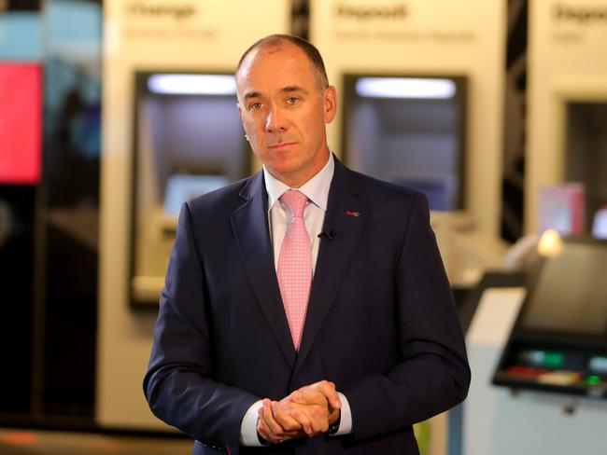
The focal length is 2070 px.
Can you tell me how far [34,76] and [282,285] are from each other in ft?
32.1

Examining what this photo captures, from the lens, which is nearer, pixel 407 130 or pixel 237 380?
pixel 237 380

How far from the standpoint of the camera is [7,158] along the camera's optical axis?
13.0 meters

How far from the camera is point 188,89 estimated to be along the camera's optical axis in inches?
496

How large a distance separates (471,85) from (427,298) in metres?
8.91

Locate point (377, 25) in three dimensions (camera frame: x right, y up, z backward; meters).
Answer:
(0.44, 1.20, -12.28)

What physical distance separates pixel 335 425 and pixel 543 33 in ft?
29.8

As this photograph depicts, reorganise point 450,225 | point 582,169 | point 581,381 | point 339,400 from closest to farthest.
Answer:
point 339,400 < point 581,381 < point 450,225 < point 582,169

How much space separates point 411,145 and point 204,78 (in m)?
1.34

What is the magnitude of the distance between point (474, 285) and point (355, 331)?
360cm

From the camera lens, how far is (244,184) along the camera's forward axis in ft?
11.7

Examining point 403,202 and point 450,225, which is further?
point 450,225

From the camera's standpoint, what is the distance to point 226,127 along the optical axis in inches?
499

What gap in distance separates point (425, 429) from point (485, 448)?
1.33ft

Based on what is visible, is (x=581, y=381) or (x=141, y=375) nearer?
(x=581, y=381)

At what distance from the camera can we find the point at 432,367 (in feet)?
10.7

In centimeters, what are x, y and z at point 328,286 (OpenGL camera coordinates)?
(4, -9, -327)

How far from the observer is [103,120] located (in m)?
12.8

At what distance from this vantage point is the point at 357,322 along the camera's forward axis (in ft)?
10.7

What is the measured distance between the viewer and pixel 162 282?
12700mm

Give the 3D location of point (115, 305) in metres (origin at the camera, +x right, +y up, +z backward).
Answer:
(-1.18, -0.49, -12.95)

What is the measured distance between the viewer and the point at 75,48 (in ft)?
42.1

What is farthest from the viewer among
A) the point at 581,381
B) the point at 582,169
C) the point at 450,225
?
the point at 582,169
